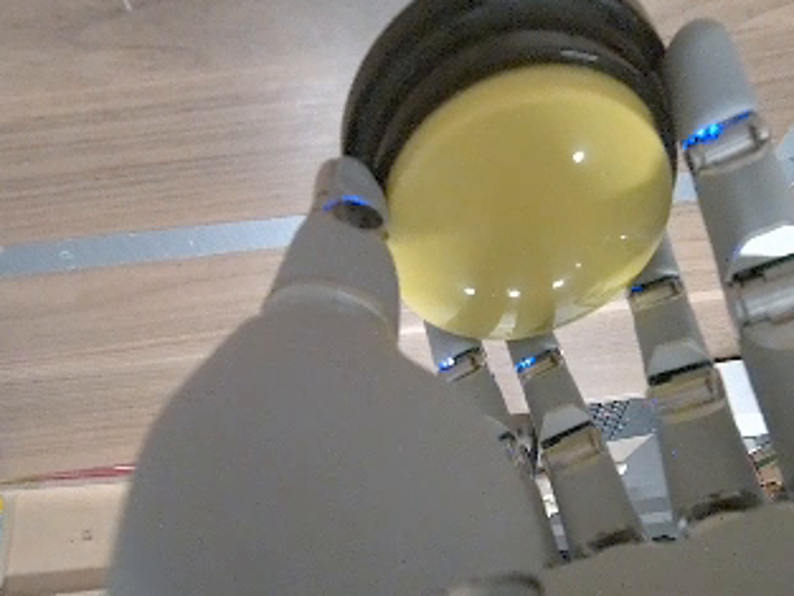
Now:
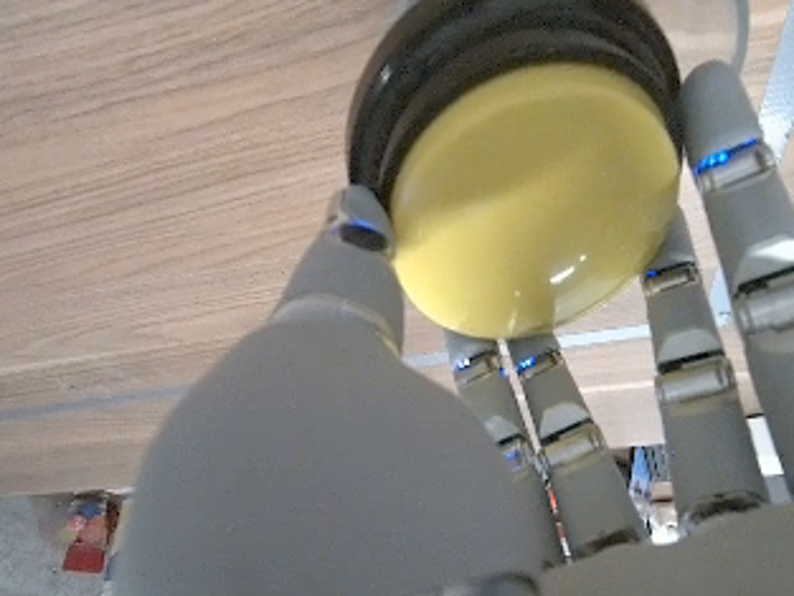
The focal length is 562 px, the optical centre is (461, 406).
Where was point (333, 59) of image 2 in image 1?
out of view
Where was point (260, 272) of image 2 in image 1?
out of view
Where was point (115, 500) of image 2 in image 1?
out of view
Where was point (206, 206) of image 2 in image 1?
out of view
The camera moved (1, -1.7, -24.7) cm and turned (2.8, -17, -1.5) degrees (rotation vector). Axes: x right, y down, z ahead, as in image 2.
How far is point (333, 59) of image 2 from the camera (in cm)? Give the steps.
In image 1: out of view, so can't triangulate
Depth ≈ 26.0 cm
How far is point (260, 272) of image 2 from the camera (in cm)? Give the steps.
In image 1: out of view, so can't triangulate
Depth ≈ 39.9 cm
